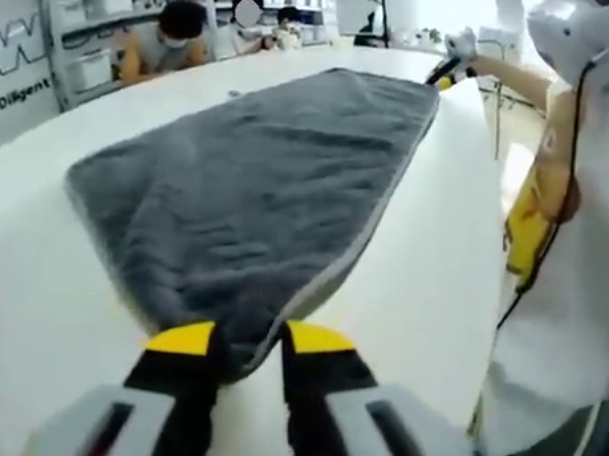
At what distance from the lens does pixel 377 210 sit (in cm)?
19.9

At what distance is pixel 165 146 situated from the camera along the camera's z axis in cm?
26.9

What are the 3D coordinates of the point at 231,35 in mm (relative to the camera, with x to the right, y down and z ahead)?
(-519, -1478, 1731)

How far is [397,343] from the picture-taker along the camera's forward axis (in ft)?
0.40

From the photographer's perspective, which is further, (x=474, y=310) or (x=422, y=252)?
(x=422, y=252)

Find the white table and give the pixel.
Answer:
(17,276)

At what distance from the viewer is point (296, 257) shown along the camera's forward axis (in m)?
0.16

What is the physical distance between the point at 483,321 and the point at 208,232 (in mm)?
174

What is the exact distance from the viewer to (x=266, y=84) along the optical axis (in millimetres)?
578

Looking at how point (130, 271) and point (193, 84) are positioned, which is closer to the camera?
point (130, 271)

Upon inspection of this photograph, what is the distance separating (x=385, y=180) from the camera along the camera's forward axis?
8.92 inches

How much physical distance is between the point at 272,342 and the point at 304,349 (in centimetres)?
3.5

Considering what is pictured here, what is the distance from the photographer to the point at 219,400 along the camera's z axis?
0.10 m

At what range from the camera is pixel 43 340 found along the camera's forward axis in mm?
104

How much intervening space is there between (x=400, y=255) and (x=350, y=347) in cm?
8.8

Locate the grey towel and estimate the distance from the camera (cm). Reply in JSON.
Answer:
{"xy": [256, 176], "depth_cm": 22.9}

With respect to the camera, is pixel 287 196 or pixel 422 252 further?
pixel 287 196

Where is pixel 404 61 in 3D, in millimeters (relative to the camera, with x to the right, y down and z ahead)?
(438, -662, 958)

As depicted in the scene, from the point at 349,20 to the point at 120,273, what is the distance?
5832 mm
